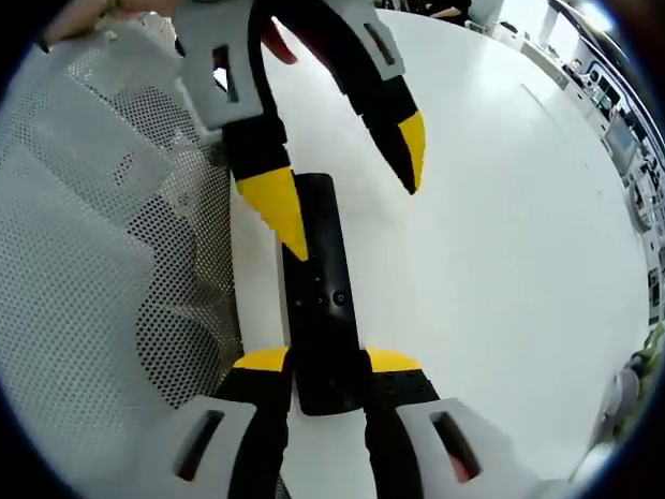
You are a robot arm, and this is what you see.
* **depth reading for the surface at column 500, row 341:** 0.121 metres
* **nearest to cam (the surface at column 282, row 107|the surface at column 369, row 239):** the surface at column 369, row 239
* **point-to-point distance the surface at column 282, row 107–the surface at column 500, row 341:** 0.277 metres
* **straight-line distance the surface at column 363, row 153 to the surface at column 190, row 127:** 0.160 metres
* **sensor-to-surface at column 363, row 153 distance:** 0.167 metres
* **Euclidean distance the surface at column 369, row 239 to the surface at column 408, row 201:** 0.043 metres
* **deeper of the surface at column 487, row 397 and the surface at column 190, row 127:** the surface at column 190, row 127
